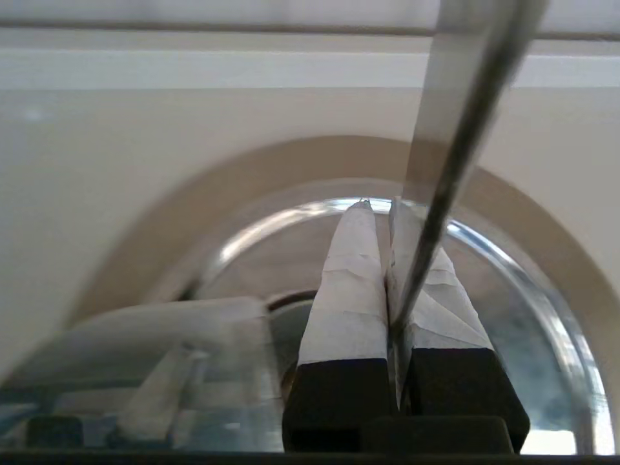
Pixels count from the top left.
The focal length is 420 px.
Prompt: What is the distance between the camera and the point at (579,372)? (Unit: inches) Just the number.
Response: 8.5

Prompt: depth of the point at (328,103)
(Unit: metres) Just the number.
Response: 0.282

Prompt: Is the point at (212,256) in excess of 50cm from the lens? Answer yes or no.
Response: No

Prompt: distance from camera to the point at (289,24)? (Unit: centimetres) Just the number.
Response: 26.7

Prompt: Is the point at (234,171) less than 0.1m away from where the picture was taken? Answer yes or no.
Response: No

